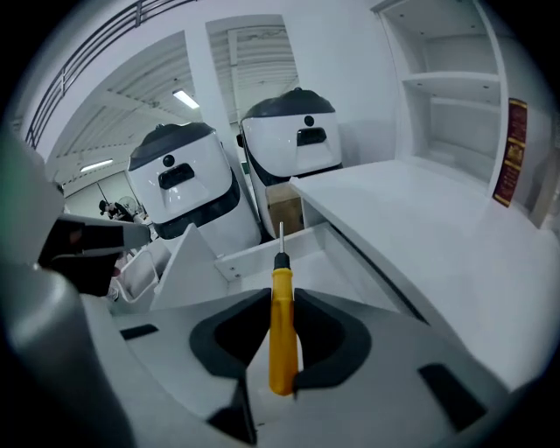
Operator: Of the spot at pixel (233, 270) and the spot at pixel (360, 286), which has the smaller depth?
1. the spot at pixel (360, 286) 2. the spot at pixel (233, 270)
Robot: 1
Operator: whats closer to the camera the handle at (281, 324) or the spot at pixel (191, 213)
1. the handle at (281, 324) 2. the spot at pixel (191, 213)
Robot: 1
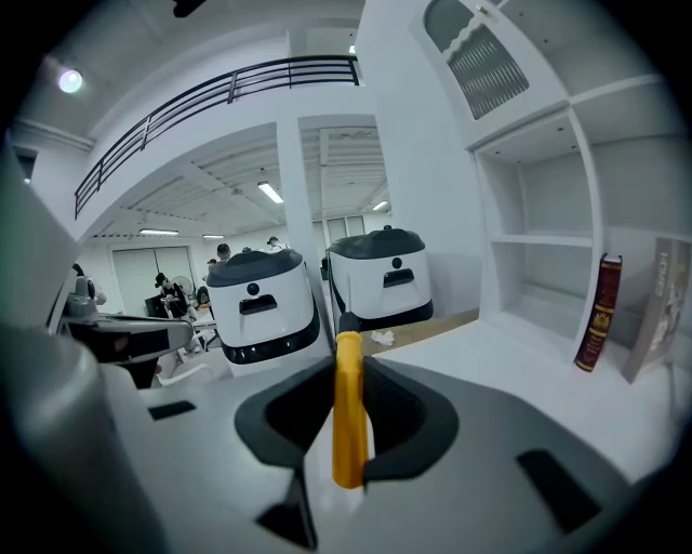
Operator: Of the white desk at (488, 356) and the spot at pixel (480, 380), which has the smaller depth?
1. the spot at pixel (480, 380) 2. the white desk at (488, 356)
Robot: 1
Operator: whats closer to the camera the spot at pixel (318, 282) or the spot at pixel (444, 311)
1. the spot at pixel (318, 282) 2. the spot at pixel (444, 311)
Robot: 2
